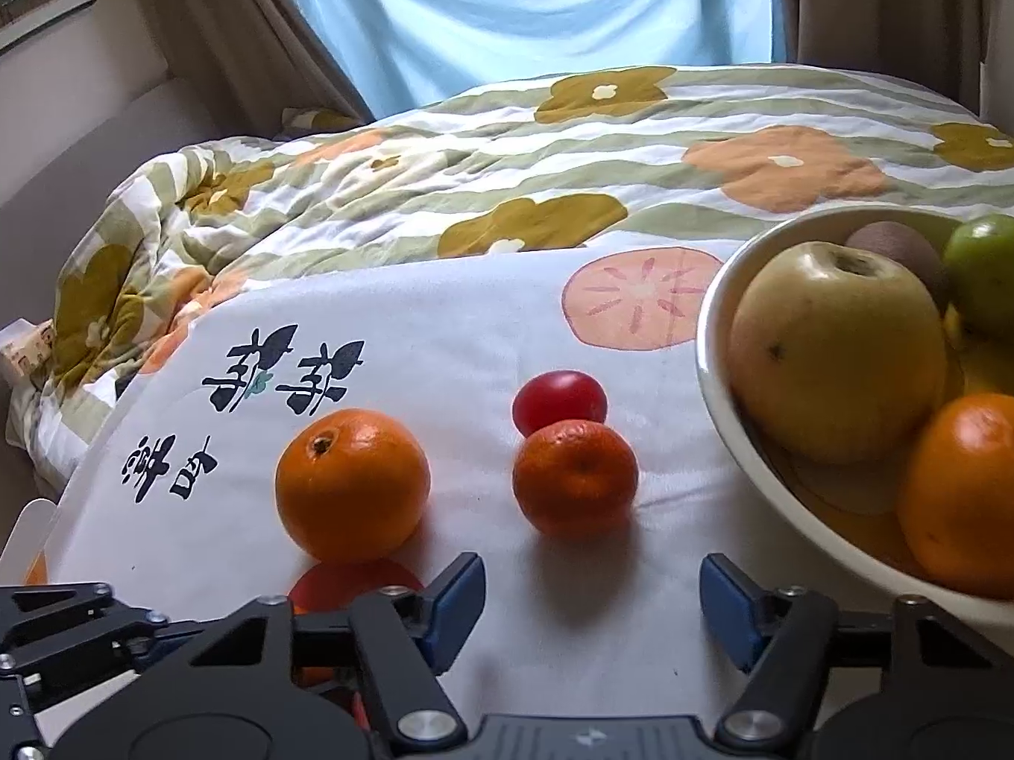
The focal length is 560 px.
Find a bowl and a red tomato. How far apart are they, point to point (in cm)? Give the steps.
Bowl: pixel (839, 507), depth: about 16.0 cm
Red tomato: pixel (553, 396), depth: about 20.1 cm
Gap in the image plane: about 9.8 cm
Depth gap = 20.1 - 16.0 = 4.1 cm
Straight-line distance = sqrt(gap in the image plane^2 + depth gap^2) = sqrt(9.8^2 + 4.1^2) = 10.6 cm
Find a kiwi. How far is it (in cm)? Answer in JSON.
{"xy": [889, 238], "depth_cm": 20.1}
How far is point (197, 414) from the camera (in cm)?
27.5
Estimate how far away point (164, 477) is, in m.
0.248
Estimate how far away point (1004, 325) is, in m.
0.182
